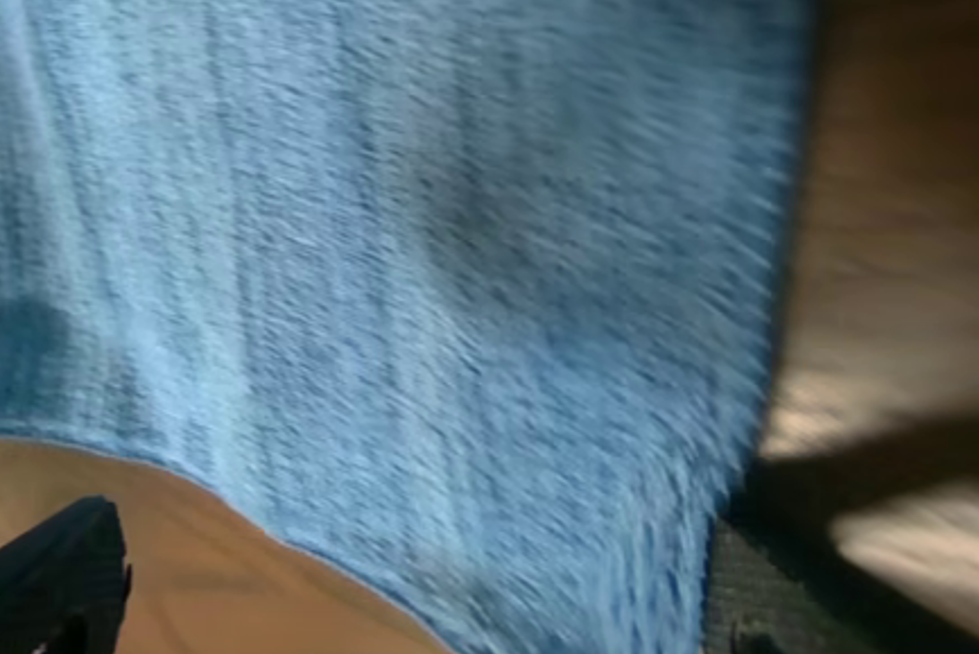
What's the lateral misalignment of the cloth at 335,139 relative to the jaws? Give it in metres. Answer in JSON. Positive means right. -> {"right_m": -0.011}
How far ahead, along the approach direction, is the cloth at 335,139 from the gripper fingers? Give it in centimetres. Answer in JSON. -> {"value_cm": 4.8}
